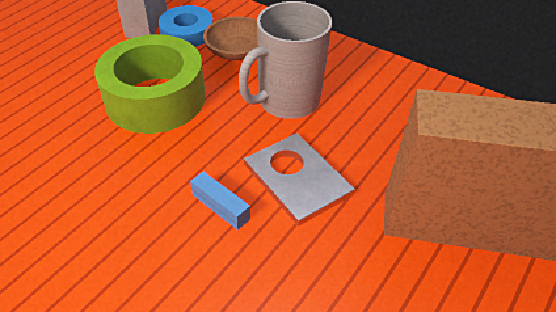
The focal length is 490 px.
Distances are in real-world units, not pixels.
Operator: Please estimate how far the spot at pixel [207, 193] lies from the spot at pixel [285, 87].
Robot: 145 millimeters
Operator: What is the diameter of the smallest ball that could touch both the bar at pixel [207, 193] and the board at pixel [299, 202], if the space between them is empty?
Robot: 32 millimeters
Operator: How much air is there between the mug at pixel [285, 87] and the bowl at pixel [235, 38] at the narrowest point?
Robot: 36 millimeters
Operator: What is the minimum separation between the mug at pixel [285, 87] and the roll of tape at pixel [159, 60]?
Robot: 49 millimeters
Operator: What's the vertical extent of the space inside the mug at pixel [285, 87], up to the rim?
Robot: 96 millimeters
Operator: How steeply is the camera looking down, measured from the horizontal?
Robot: 46°
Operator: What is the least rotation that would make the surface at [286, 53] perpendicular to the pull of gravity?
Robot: 89°
